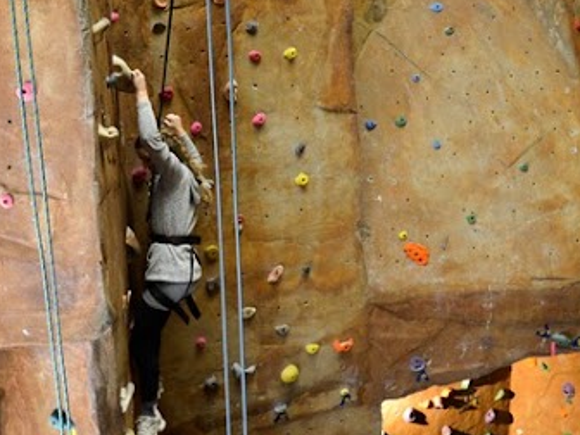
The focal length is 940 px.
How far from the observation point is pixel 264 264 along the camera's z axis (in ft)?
15.1

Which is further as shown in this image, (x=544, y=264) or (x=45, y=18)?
(x=544, y=264)

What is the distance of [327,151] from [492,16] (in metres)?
1.13

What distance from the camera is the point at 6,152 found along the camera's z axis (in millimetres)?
3010

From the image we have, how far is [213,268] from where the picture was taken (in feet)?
14.6

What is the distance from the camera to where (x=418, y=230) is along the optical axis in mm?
4938

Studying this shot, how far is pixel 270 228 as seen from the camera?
15.0 ft

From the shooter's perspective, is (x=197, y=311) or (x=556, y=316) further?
(x=556, y=316)

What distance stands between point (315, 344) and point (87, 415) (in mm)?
1690

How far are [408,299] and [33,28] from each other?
8.83 ft

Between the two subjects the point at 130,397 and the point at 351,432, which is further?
the point at 351,432

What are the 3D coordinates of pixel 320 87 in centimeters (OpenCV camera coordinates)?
(14, -62, 454)

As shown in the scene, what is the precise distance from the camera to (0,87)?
295cm

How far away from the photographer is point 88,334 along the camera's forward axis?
3.20 m

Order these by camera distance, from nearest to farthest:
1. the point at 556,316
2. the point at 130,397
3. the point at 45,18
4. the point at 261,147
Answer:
1. the point at 45,18
2. the point at 130,397
3. the point at 261,147
4. the point at 556,316

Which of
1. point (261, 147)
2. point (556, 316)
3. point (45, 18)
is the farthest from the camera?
point (556, 316)

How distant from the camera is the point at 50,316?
3.15 metres

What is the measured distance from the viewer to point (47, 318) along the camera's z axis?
10.4 feet

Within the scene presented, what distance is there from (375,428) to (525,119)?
5.91 ft

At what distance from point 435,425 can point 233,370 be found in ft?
7.80

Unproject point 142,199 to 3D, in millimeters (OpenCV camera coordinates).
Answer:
(-651, -80, 4096)

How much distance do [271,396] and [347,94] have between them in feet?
5.06

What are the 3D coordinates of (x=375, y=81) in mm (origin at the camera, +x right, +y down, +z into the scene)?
(417, -677, 4776)
